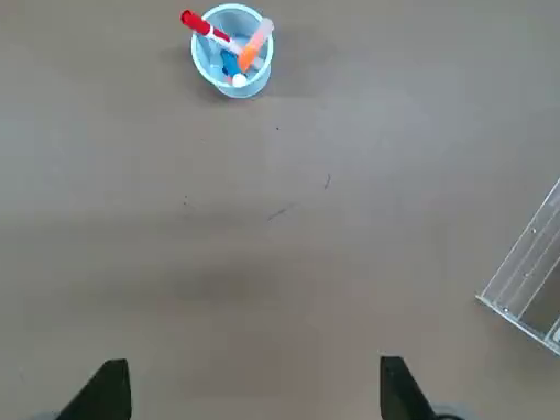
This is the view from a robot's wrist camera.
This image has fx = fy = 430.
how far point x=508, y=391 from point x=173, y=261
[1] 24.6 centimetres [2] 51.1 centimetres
2
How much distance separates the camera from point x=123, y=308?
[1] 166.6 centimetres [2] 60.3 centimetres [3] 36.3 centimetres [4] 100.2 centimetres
2
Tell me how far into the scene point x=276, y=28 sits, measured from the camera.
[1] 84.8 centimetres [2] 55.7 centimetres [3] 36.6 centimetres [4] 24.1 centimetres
2
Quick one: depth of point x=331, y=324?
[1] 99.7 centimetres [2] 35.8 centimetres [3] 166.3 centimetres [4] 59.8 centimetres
4
